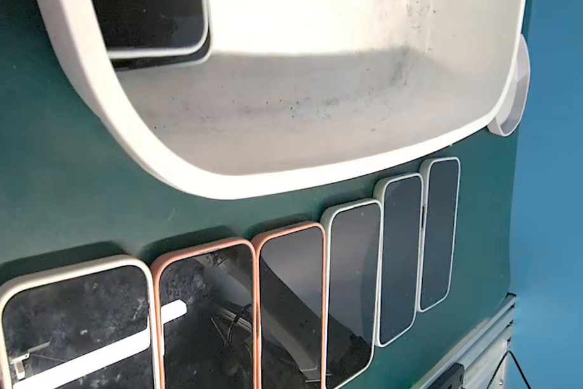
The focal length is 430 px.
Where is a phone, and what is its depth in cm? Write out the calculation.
Position in the image: (352, 221)
Edge pixels: (351, 202), (351, 378)
Span in pixels = 378 - 202 = 176 px
Real span ~ 15.3 cm
Depth = focal length * real span / span in pixels = 430 * 15.3 / 176 = 37.4 cm
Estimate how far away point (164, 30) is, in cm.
19.7
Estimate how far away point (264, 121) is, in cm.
26.4
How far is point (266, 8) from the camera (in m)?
0.258
